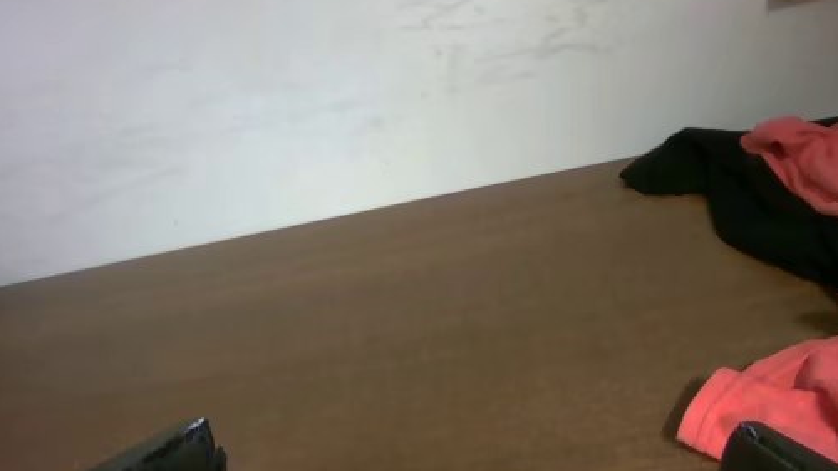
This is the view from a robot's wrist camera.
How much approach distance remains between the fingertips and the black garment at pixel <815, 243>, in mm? 274
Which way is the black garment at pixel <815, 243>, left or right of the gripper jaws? right
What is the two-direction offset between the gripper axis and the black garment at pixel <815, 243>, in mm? right: 240, then down: 83
